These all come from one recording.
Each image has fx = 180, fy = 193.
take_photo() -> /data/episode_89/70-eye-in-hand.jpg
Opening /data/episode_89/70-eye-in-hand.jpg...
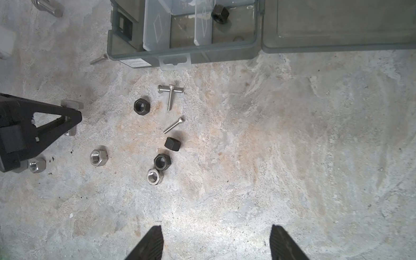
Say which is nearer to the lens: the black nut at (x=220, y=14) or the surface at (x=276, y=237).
surface at (x=276, y=237)
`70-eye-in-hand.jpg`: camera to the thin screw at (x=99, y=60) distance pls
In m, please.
0.315
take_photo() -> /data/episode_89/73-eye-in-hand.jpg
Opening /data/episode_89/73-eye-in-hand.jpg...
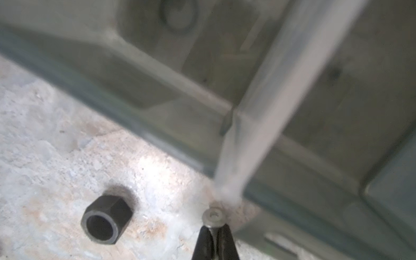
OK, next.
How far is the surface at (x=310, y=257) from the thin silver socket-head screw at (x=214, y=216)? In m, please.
0.056
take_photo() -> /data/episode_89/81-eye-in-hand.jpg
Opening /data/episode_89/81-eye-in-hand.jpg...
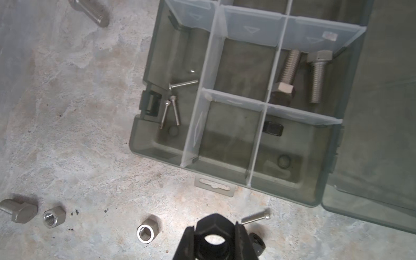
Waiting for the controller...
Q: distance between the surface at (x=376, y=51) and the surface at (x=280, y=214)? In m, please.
0.203
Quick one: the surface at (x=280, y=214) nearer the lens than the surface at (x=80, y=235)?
yes
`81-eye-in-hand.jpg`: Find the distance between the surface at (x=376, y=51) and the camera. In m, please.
0.190
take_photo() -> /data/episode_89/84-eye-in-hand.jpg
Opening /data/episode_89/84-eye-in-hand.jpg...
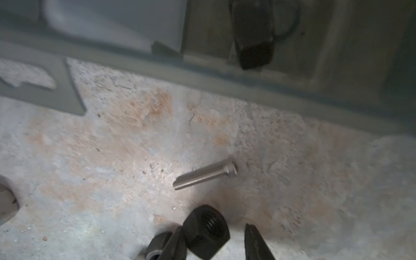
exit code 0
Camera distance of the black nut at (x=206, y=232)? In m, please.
0.085
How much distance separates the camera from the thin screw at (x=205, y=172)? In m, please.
0.093
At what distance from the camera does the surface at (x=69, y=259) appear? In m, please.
0.128
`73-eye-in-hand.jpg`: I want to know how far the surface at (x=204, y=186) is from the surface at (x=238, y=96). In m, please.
0.046
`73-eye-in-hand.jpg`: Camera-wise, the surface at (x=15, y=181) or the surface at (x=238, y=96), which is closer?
surface at (x=238, y=96)
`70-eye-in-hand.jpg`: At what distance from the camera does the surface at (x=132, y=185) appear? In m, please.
0.284
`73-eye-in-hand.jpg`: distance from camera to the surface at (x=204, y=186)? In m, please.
0.092
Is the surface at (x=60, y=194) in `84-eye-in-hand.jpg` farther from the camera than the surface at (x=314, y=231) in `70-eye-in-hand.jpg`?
no
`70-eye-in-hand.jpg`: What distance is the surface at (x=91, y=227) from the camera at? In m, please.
0.305
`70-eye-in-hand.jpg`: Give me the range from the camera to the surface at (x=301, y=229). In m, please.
0.205
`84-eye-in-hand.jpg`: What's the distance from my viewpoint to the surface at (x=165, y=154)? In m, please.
0.096
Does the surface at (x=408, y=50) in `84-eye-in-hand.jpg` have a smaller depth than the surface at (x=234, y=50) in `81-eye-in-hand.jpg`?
yes
